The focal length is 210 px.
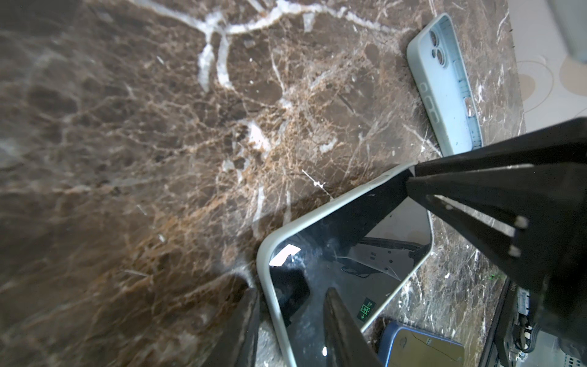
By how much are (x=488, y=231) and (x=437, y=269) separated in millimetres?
93

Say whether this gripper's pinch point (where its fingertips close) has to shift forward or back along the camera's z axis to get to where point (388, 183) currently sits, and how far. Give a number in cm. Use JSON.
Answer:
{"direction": "forward", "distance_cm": 4.9}

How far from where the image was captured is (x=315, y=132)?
12.1 cm

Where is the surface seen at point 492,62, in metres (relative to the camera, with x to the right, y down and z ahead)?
(0.293, -0.164, 0.297)

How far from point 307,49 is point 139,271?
0.424 ft

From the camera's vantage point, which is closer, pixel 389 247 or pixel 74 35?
pixel 74 35

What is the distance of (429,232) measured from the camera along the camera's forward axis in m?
0.173

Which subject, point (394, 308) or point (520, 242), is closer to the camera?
point (520, 242)

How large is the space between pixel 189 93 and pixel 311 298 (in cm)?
10.5

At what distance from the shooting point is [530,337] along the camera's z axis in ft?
0.970

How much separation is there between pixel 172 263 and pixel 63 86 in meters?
0.066

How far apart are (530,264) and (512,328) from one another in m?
0.303

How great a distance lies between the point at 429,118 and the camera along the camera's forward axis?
0.630ft

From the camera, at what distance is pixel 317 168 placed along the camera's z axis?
0.121 meters

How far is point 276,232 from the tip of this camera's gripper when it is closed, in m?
0.030

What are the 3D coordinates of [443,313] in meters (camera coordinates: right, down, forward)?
(0.151, 0.120, 0.203)

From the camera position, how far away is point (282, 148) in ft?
0.356

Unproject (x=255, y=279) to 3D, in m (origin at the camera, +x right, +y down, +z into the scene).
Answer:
(-0.017, 0.043, 0.099)

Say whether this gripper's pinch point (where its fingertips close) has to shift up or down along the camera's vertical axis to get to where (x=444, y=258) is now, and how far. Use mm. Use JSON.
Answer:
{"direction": "down", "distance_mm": 19}

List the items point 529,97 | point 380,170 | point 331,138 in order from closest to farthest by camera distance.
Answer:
point 331,138 → point 380,170 → point 529,97

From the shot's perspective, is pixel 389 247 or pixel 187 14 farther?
pixel 389 247

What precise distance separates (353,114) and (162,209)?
12.1 cm

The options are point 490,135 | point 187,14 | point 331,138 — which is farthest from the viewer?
point 490,135

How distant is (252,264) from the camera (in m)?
0.099

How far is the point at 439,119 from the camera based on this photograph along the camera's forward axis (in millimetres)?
186

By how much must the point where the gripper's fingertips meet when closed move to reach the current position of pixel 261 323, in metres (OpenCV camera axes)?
(-0.013, 0.013, 0.006)

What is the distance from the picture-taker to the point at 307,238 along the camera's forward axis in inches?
4.05
